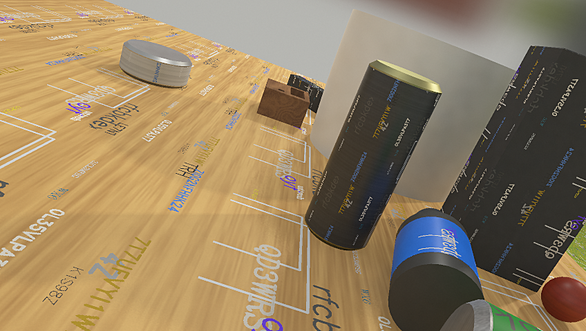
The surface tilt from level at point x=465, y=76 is 89°.
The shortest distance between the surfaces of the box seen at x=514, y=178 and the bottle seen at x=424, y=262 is 2.4 centimetres.
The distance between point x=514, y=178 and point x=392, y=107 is 14.4 centimetres.
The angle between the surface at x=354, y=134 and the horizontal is 90°.
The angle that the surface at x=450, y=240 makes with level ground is 2°.
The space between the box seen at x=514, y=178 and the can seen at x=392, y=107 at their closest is 8.5 centimetres.
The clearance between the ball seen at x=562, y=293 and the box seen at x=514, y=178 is 1.2 centimetres.
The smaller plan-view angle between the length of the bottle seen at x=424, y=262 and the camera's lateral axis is 73°.
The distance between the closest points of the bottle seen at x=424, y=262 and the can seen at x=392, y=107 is 1.6 centimetres.
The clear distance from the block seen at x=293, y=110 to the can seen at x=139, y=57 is 9.7 centimetres.
